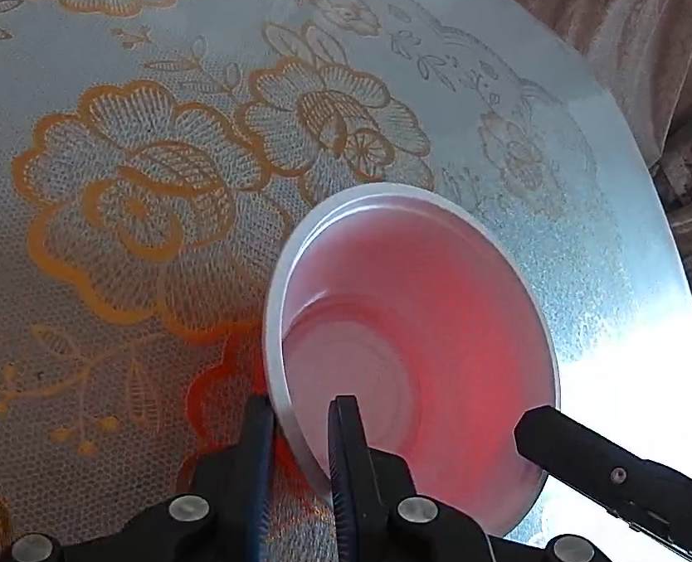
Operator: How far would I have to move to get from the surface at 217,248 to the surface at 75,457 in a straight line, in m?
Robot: roughly 0.091 m
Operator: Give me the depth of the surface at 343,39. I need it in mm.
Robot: roughly 292 mm
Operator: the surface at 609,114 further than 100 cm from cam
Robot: no
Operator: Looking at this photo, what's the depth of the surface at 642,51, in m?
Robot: roughly 1.417 m
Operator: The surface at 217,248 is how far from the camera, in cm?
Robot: roughly 18.4 cm
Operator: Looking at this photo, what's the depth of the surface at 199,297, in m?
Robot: roughly 0.172 m
